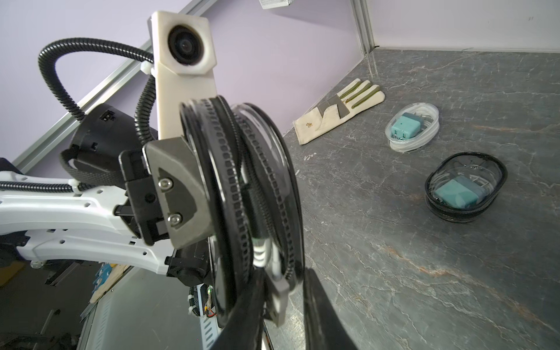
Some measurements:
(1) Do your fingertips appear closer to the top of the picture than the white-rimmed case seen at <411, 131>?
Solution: no
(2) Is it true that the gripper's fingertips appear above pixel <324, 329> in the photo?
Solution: yes
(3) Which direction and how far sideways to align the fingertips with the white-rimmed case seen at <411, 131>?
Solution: 25.2 cm to the right
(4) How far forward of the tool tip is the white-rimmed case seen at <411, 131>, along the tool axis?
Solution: 31.4 cm
